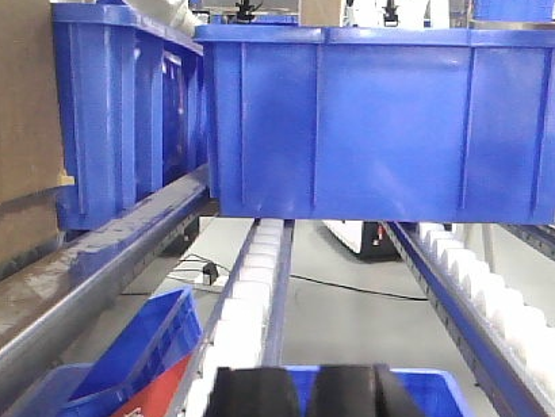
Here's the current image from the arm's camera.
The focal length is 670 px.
[request] Depth check: which is nearer the camera, the surface at (133, 280) or the surface at (496, 144)?
[reply] the surface at (133, 280)
[request] Guess how far the surface at (527, 382) is from the lens. Use centimeters. Round it.
[reply] 31 centimeters
[request] For this image, determine the depth of the blue bin seen at (391, 115). Use centimeters. Round it.
[reply] 60 centimeters
[request] Do you think the surface at (81, 22) or the surface at (528, 41) is closer to the camera?
[reply] the surface at (81, 22)
[request] Which is at a greater distance from the camera, the surface at (255, 313) or the surface at (118, 104)?
[reply] the surface at (118, 104)
